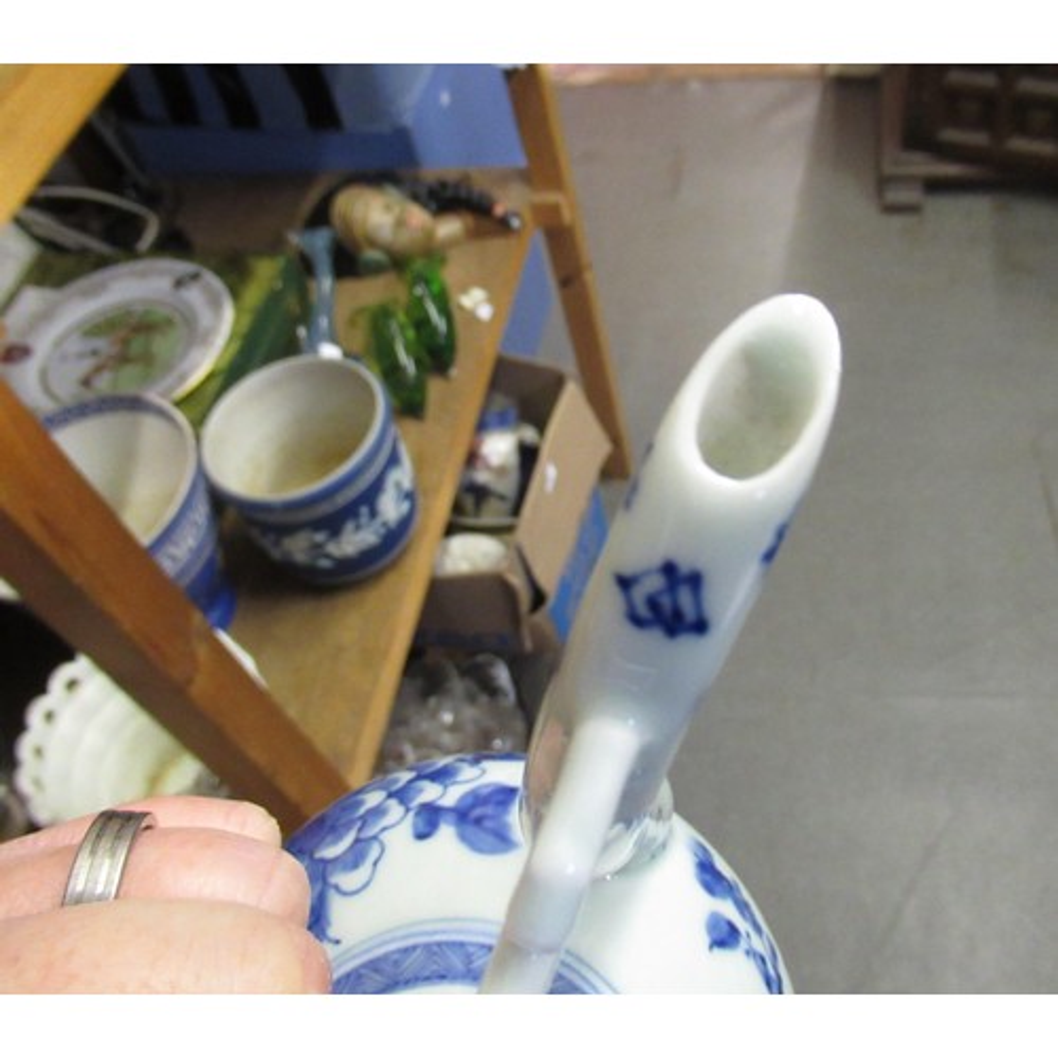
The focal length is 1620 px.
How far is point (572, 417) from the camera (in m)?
1.49
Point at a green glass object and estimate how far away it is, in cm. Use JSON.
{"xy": [430, 312], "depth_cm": 134.6}
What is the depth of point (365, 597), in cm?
123.8
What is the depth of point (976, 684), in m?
1.47
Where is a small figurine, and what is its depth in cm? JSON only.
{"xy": [390, 227], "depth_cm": 142.3}
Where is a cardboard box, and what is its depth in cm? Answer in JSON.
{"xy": [536, 532], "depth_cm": 141.8}
